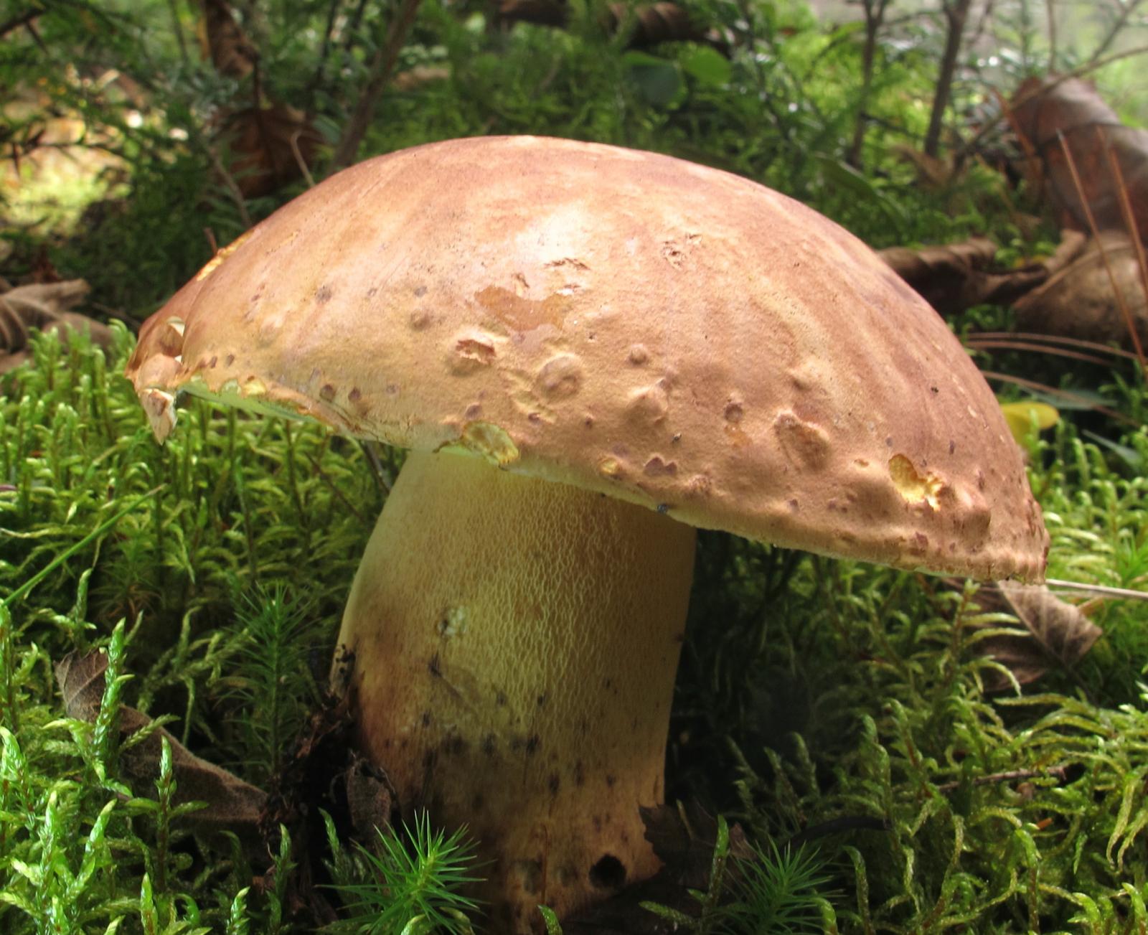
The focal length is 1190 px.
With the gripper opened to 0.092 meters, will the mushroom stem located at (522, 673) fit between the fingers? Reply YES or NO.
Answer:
YES
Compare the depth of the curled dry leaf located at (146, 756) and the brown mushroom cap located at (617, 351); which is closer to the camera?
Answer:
the brown mushroom cap
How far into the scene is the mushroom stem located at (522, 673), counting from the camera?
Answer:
0.192 meters
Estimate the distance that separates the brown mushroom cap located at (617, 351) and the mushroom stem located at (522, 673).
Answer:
0.062 meters
